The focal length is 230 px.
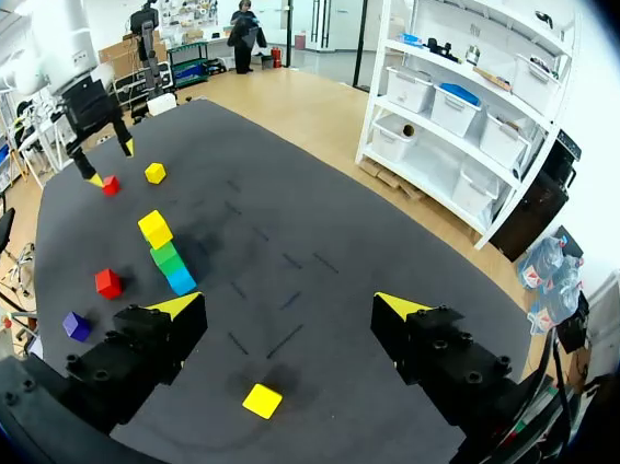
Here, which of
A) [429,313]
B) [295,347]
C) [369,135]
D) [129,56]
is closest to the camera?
[429,313]

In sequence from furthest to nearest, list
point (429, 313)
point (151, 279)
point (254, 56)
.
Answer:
point (254, 56) > point (151, 279) > point (429, 313)

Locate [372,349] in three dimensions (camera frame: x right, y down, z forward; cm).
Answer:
(7.8, 14.6, 25.3)

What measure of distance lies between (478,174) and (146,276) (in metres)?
1.68

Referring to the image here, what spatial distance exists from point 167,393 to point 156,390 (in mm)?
15

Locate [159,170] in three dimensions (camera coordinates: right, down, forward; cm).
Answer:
(-30.5, -12.2, 38.7)

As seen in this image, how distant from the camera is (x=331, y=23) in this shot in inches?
99.83

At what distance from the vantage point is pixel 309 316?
0.28 m

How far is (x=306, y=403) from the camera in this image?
20.8 centimetres

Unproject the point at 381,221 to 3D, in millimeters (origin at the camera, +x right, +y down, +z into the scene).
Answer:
(122, -17, 382)

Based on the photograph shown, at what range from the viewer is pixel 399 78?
1.06 m

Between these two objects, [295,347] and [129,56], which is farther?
[129,56]

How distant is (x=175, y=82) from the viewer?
249.7 cm

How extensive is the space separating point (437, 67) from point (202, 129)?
1610 mm

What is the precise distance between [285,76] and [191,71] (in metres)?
1.51

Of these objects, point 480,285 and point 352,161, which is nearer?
point 480,285

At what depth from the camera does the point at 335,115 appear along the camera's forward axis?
86.58 inches

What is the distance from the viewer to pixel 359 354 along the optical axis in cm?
24.9

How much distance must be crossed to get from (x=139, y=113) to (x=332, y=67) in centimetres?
294.4

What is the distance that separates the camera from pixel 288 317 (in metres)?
0.27

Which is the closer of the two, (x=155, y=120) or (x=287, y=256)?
(x=287, y=256)

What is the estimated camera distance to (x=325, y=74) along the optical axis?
312.1 cm

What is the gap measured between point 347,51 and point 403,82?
2636 mm
